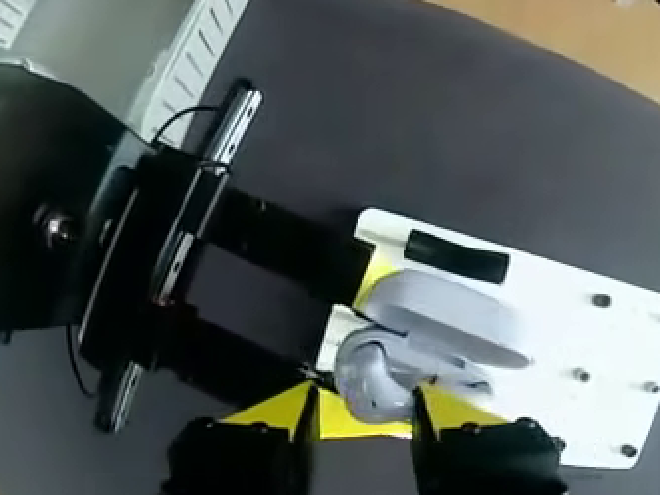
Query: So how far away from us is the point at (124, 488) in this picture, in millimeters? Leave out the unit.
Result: 306
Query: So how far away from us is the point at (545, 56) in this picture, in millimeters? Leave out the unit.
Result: 301
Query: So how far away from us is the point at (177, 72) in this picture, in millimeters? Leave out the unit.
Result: 269
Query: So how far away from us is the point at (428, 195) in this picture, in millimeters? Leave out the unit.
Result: 302
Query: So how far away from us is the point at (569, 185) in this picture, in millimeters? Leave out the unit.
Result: 293
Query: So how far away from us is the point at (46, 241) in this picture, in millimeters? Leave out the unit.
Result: 89
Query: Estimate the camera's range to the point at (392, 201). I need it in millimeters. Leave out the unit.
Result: 304
